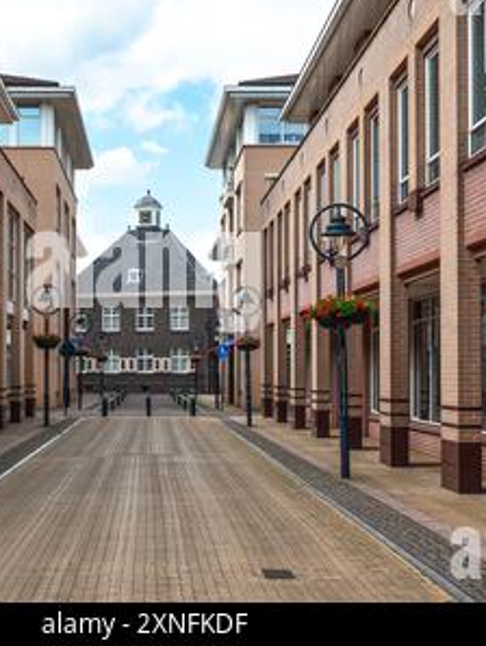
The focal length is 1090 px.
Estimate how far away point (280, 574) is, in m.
9.383
